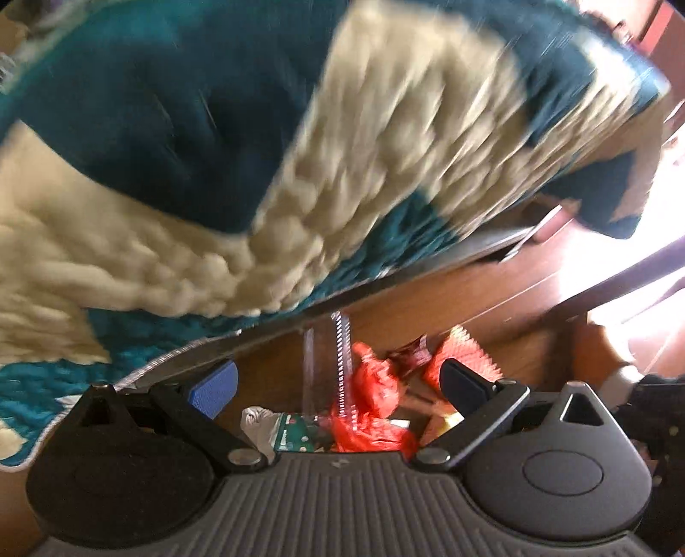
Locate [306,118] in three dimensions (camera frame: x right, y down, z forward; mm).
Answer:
(-10, -49, 85)

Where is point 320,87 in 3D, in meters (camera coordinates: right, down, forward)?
(-0.006, -0.057, 0.080)

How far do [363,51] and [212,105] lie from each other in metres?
0.047

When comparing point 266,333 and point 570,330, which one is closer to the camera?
point 266,333

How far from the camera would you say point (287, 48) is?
7.3 centimetres

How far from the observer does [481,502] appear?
0.144 feet

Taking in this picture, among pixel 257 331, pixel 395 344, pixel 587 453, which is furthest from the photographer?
pixel 395 344

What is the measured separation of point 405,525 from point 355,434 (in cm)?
32.3

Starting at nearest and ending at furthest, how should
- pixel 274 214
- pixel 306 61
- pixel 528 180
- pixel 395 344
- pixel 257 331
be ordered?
1. pixel 306 61
2. pixel 274 214
3. pixel 528 180
4. pixel 257 331
5. pixel 395 344

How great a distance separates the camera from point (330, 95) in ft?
0.270

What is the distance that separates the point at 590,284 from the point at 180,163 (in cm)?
66.1

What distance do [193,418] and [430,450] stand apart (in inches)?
2.32

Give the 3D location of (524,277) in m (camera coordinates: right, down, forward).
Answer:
(0.310, -0.014, 0.474)

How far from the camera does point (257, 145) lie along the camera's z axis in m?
0.085

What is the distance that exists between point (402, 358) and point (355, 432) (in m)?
0.117

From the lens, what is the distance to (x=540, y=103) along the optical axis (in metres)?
0.110

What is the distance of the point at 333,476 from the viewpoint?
5.4 centimetres

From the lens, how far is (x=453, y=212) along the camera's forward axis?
0.560ft

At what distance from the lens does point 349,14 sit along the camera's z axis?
0.233 ft

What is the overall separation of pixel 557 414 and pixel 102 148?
0.148 meters

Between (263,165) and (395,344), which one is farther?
(395,344)

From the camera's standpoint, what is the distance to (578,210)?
11.94 inches
